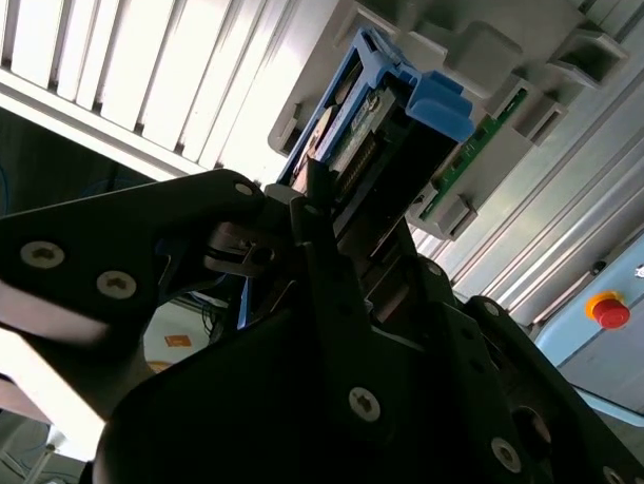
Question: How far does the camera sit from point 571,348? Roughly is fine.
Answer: About 0.45 m

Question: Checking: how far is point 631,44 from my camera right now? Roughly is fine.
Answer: About 0.33 m

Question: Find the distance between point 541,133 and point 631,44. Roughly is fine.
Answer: About 0.10 m

